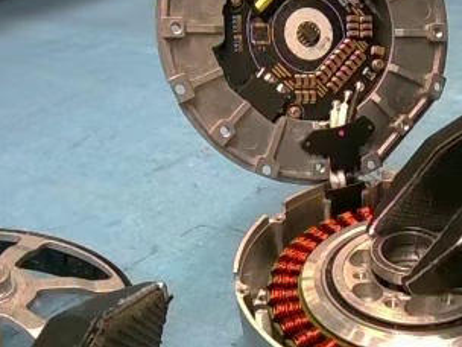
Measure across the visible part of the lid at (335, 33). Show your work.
Physical size ≈ 9.0 cm
Edge pixels: (157, 33), (446, 33)
Size in pixels = 446 − 157 = 289 px
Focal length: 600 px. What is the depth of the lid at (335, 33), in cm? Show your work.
Depth = focal length × physical size ÷ size in pixels = 600 × 9.0 ÷ 289 = 18.7 cm
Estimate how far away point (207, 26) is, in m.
0.172
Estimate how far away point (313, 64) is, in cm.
18.7
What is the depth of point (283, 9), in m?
0.182
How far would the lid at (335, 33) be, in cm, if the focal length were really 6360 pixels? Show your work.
Depth = focal length × physical size ÷ size in pixels = 6360 × 9.0 ÷ 289 = 198.1 cm
